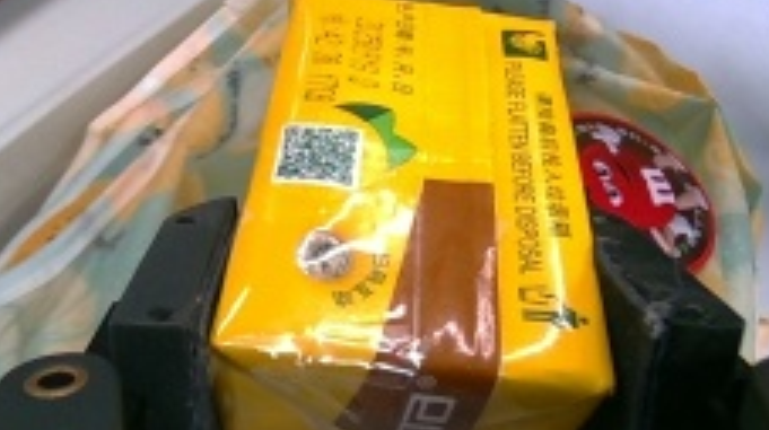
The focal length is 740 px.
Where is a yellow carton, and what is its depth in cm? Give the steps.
Position in the image: (411, 350)
Edges: (223, 291), (603, 341)
Size in the image = sqrt((603 - 223)^2 + (341 - 291)^2) = 383 px
Physical size: about 4.3 cm
Depth = focal length * physical size / size in the image = 740 * 4.3 / 383 = 8.3 cm
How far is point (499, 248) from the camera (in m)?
0.09
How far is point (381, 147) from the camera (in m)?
0.10
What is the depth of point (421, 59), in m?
0.11
